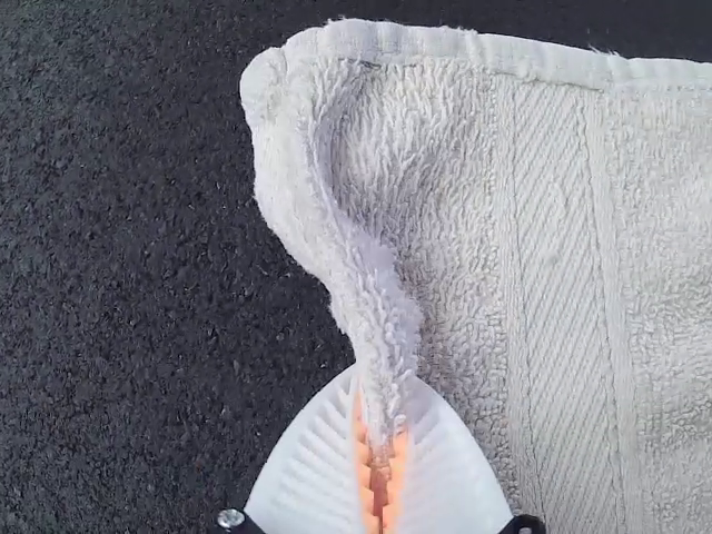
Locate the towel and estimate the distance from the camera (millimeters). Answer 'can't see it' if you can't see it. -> <445, 189>, 123 millimetres
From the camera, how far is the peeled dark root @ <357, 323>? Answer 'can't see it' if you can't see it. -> can't see it
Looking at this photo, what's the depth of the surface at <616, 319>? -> 120 millimetres
